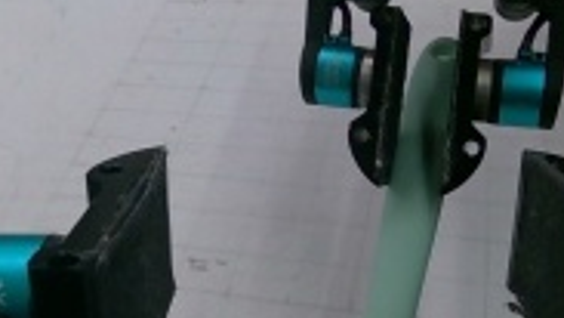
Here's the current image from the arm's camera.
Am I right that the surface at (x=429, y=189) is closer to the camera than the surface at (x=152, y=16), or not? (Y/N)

Y

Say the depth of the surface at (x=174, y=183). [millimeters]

302 mm

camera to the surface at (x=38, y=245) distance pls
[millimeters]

81 mm

